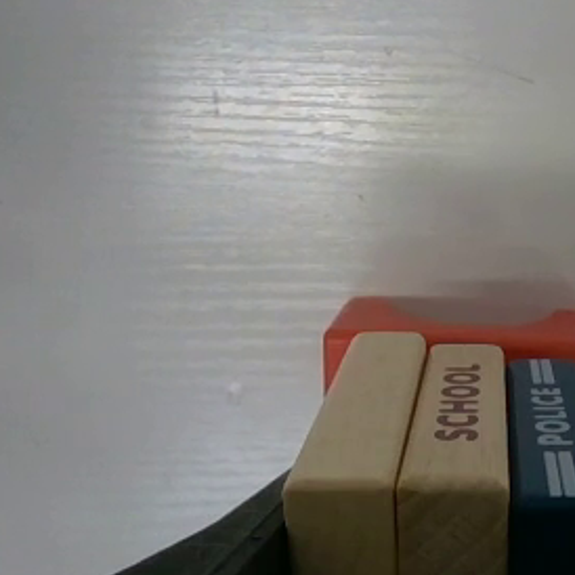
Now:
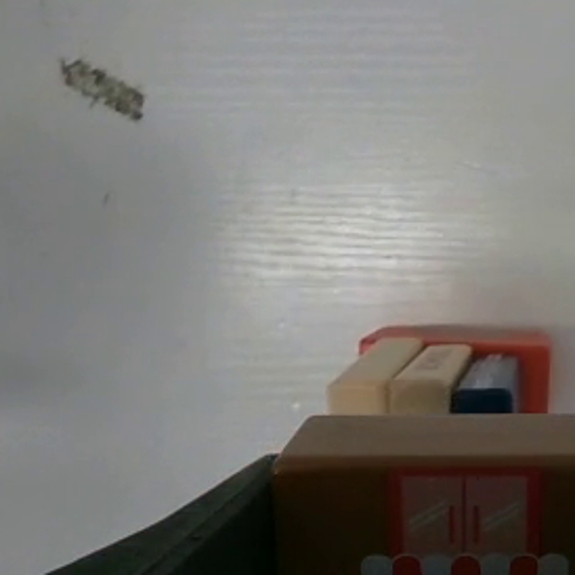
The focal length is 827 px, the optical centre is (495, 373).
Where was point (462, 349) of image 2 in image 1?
[491, 355]
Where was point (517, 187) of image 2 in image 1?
[551, 96]
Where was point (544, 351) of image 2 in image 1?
out of view
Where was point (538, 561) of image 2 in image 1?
moved
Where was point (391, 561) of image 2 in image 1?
moved
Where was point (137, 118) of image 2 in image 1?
out of view
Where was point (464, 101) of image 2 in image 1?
out of view
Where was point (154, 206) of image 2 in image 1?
[5, 114]
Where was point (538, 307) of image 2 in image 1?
out of view
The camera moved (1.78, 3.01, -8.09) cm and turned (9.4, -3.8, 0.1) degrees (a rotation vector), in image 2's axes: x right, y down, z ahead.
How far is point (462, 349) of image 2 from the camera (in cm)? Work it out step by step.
In image 1: (491, 355)
Lens distortion: small
Corrected for the turn = (491, 355) rotated by (-9.4, 3.8, -0.1) degrees = (546, 492)
Parallax in y = 492 - 349 = 143 px
Pixels from centre = 492 - 373 = 119 px
Depth = (focal length · move down - pixels from centre · move ahead) / parallax = (827 · 3.01 - 119 · (-8.09)) / 143 = (2489.27 - (-962.71)) / 143 = 3451.98 / 143 = 24.1 cm
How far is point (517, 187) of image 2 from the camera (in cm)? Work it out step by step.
In image 1: (551, 96)
Lens distortion: small
Corrected for the turn = (551, 96) rotated by (-9.4, 3.8, -0.1) degrees = (603, 239)
Parallax in x = 603 - 517 = 86 px
Pixels from centre = 603 - 495 = 108 px
Depth = (focal length · move right - pixels from centre · move ahead) / parallax = (827 · 1.78 - 108 · (-8.09)) / 86 = (1472.06 - (-873.72)) / 86 = 2345.78 / 86 = 27.3 cm
